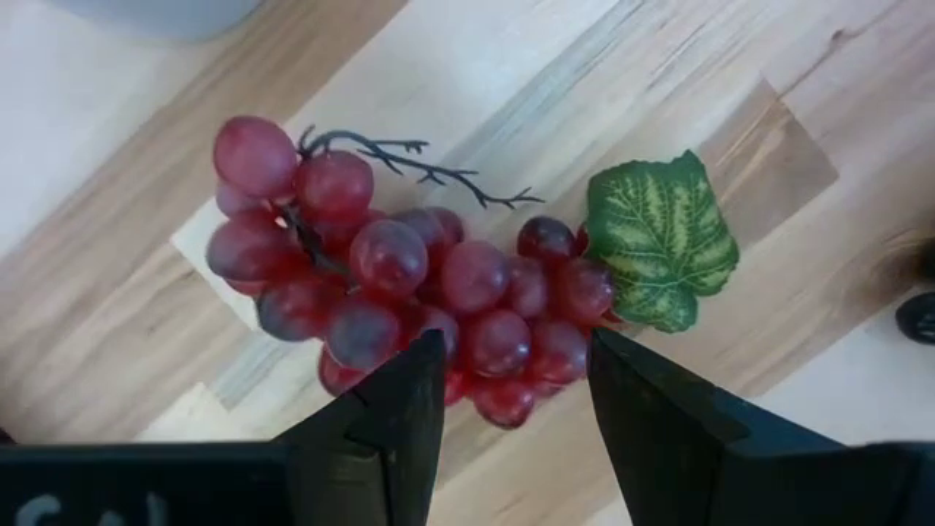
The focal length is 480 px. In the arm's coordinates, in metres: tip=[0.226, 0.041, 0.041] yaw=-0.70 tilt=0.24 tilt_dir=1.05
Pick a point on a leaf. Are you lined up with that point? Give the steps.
Leaf: pixel (661, 235)
Where the gripper would land: (513, 334)
Offset right in the image ≈ 0.045 m
Offset up in the image ≈ 0.025 m
Image right, in the arm's axes = (cos(yaw), sin(yaw)) = (cos(-0.70), sin(-0.70)) = (0.765, -0.644)
Image up, in the arm's axes = (-sin(yaw), cos(yaw)) = (0.644, 0.765)
Move = offset right · image right + offset up · image up = 0.045 · (0.765, -0.644) + 0.025 · (0.644, 0.765) = (0.051, -0.010) m
Goal = tip + move = (0.226, 0.041) + (0.051, -0.010) = (0.277, 0.031) m
Length of the move = √(0.051² + (-0.010)²) = 0.052 m
Lined up (within 0.02 m)? 0.052 ≥ 0.02, so no
